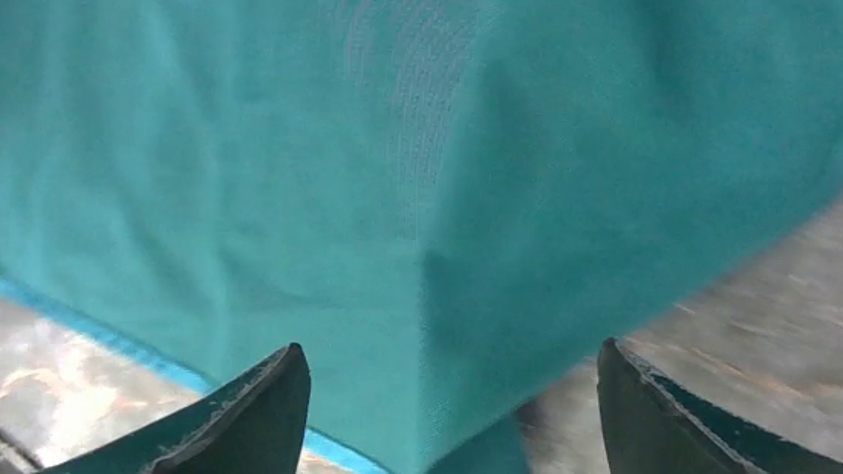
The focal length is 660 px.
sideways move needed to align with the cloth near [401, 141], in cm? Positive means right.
-1.8
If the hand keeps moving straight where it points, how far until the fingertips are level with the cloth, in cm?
10.1
